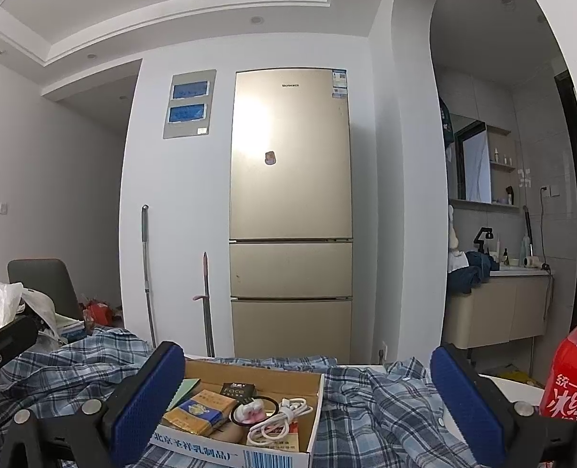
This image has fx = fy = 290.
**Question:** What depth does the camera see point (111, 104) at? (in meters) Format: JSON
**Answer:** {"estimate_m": 2.54}

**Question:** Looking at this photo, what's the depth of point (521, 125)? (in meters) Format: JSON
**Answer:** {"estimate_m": 1.62}

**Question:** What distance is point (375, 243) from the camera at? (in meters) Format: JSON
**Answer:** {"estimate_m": 1.74}

